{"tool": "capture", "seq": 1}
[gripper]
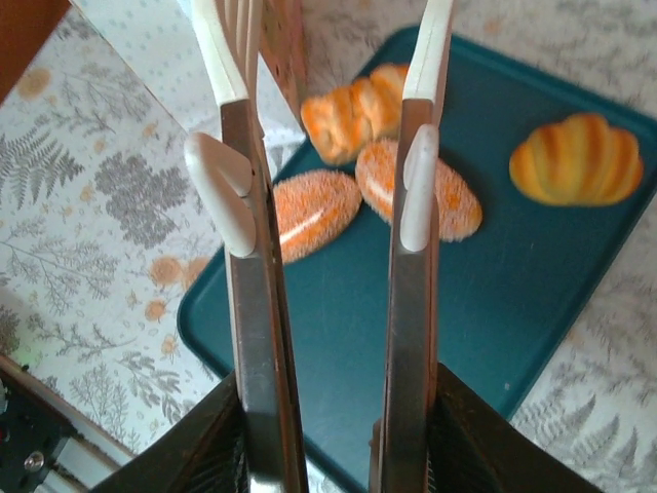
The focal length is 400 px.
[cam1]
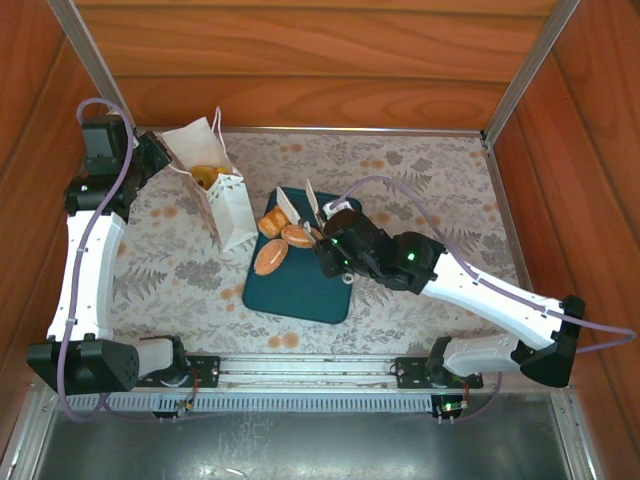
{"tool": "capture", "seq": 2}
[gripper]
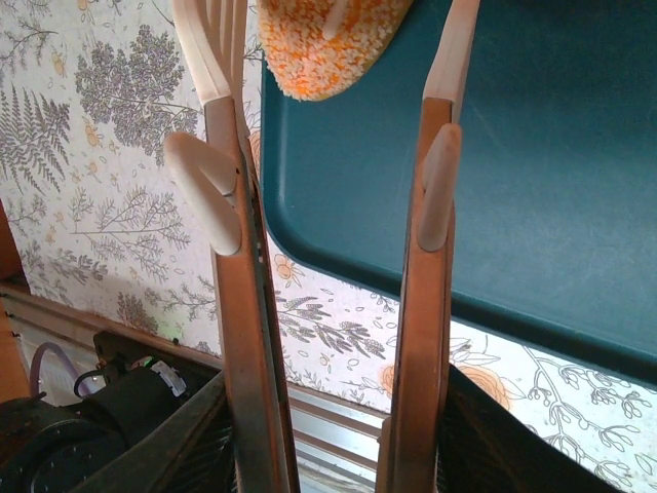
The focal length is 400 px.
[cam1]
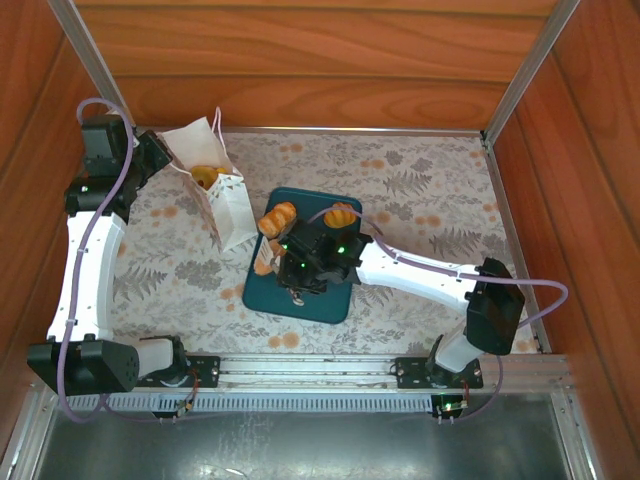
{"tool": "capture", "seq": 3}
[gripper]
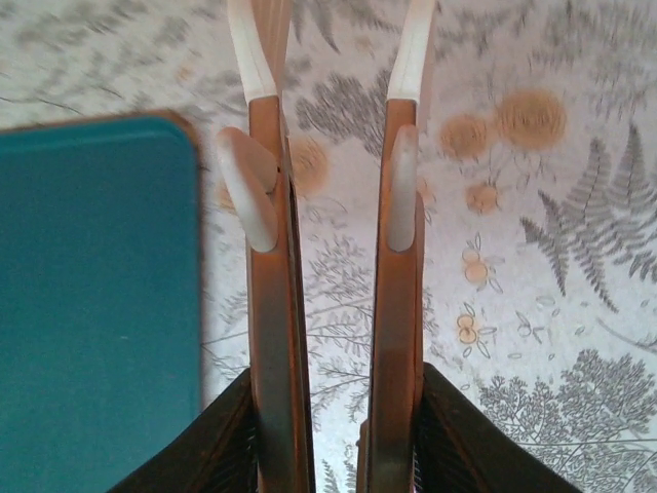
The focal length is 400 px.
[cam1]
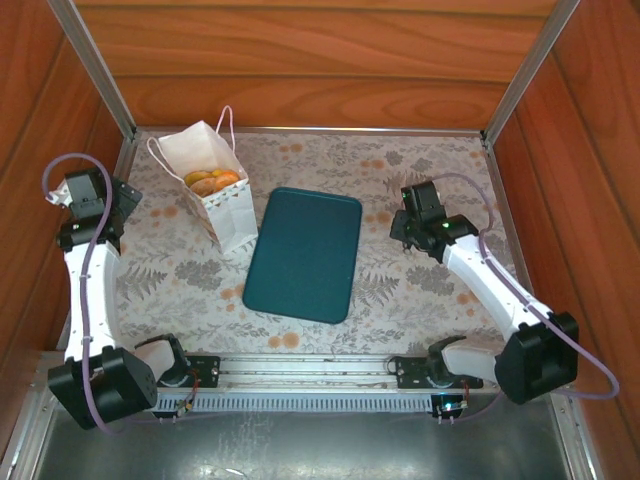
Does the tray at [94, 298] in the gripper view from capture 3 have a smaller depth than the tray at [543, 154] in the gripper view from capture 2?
no
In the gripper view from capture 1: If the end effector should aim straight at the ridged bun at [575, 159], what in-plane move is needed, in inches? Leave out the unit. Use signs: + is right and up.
+6.9, +0.0
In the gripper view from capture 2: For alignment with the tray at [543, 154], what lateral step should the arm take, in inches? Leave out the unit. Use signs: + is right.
+3.4
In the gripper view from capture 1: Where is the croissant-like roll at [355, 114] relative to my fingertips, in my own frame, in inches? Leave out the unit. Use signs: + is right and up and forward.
+0.7, +0.9, +10.9
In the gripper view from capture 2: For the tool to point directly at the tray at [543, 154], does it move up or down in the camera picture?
up
